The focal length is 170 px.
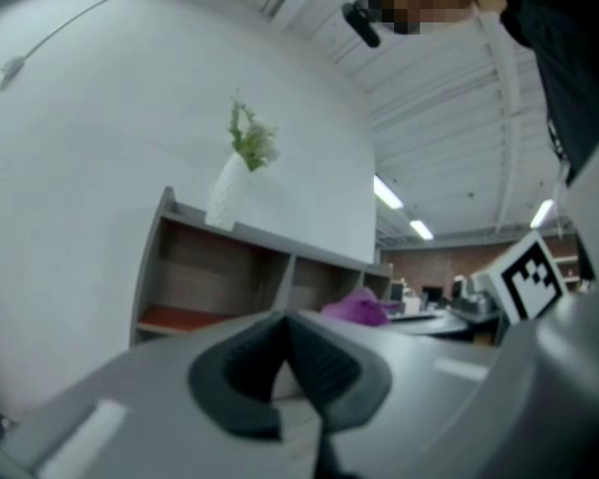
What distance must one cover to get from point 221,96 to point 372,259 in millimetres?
1021

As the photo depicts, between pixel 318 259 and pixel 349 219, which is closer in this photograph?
pixel 318 259

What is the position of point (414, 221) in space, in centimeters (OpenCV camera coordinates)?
(242.7, -35.7, 321.5)

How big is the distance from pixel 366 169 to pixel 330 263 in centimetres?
76.3

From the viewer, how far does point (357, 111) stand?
1034 millimetres

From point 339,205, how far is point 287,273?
1.567 ft

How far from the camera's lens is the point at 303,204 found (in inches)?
24.47

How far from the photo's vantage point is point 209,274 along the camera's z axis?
40.6 cm

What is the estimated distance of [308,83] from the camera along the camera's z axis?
0.721 m

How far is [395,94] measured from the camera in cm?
118.6

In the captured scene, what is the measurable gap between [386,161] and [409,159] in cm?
31.6

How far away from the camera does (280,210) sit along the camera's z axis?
0.555 m

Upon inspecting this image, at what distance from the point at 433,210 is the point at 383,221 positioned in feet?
4.352

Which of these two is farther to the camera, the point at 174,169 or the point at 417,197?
the point at 417,197

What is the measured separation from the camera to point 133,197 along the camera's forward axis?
293mm

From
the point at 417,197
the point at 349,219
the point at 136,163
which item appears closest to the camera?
the point at 136,163

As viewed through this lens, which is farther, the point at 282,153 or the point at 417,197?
the point at 417,197

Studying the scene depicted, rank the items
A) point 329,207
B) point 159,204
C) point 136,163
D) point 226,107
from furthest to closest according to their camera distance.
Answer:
point 329,207, point 226,107, point 136,163, point 159,204

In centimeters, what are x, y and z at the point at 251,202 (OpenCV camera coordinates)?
(-14.6, -11.5, 49.2)

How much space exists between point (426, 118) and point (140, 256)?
2.412 m

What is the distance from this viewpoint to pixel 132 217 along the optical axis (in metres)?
0.292

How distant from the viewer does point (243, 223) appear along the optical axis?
0.472m

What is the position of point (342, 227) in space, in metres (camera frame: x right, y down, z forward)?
(0.193, -0.052, 0.755)
